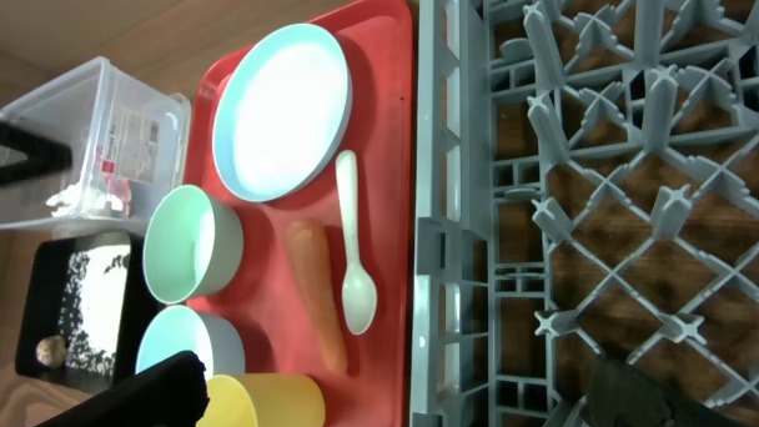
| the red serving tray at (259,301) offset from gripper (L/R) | Left 13.4 cm |
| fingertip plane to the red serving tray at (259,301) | 25.3 cm |
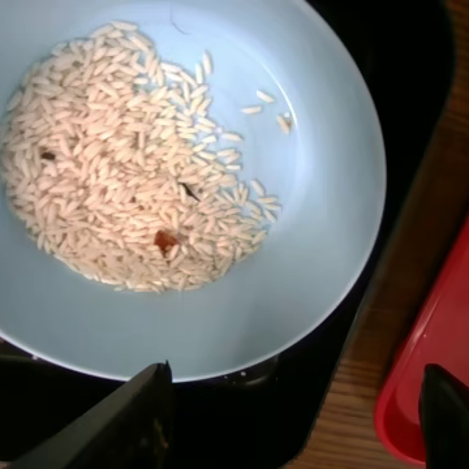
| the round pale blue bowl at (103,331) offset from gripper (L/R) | Left 6.6 cm |
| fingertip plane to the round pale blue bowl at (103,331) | 4.5 cm |
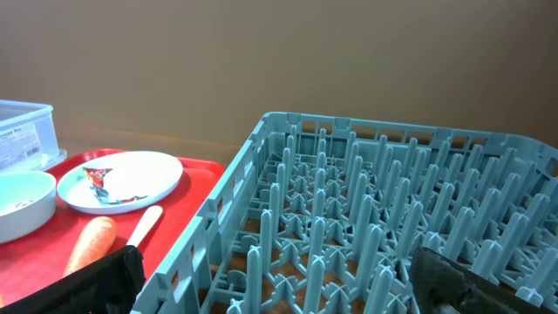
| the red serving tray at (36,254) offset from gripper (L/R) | Left 28.3 cm |
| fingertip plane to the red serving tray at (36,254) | 17.8 cm |
